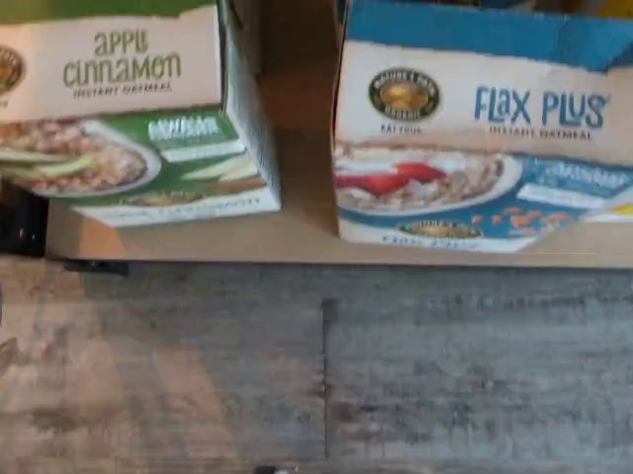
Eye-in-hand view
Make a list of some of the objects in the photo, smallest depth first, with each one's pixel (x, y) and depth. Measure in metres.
1. green oatmeal box: [119, 113]; 0.240 m
2. blue oatmeal box: [468, 128]; 0.240 m

